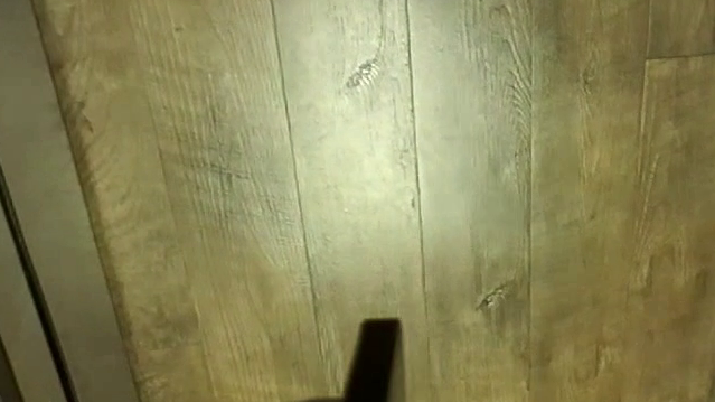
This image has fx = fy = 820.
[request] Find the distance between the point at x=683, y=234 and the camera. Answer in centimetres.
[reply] 112.4 centimetres, roughly.
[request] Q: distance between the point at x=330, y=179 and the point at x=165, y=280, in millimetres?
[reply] Approximately 242 millimetres.
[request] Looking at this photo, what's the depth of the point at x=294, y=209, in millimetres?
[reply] Depth: 1041 millimetres.
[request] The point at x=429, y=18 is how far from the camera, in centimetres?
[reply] Around 96.4 centimetres.
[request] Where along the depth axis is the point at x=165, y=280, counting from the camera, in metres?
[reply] Approximately 1.058 metres.
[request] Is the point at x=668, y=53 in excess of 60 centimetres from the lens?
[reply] Yes.
